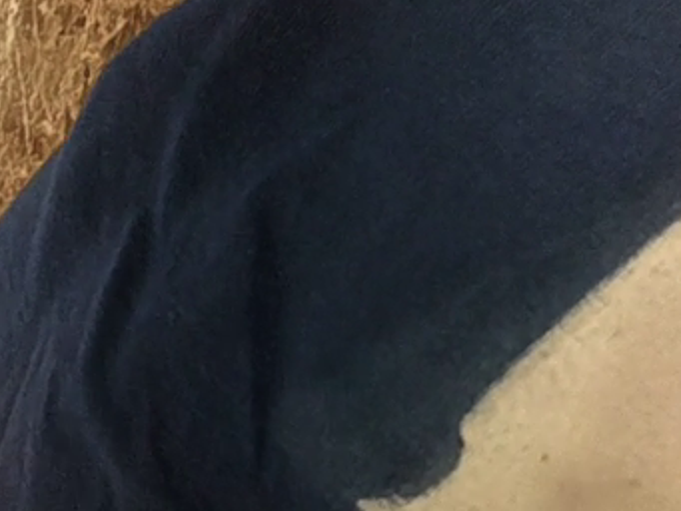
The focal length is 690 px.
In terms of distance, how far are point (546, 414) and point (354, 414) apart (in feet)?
0.087

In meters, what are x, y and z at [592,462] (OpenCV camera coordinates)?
(0.029, 0.024, 0.074)

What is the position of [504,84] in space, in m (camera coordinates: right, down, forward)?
(0.019, -0.021, 0.079)

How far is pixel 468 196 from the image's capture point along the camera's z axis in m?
0.082

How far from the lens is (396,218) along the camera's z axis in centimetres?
8.7

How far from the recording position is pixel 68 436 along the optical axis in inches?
4.52

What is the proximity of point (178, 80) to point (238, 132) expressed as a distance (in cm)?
1.4

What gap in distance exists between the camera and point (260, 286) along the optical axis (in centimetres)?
9.6

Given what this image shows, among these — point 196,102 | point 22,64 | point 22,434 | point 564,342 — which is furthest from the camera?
point 22,64

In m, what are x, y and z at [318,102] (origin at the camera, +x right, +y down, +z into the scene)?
(-0.003, -0.020, 0.090)

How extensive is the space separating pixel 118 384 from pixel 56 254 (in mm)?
32

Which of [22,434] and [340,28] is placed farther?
[22,434]

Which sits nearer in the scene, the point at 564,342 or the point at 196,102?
the point at 564,342

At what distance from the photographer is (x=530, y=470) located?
3.06 inches

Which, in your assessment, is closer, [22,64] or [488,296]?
[488,296]

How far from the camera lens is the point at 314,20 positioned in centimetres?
8.8

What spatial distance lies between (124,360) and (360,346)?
0.142 feet

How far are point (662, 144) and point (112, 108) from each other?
0.277ft

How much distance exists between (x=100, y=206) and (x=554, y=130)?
7.8 centimetres

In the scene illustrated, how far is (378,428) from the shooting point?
88 millimetres

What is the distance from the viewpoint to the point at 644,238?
0.071 meters

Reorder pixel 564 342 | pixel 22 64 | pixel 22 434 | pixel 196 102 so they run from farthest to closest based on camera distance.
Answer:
1. pixel 22 64
2. pixel 22 434
3. pixel 196 102
4. pixel 564 342

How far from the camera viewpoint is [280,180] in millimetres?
94
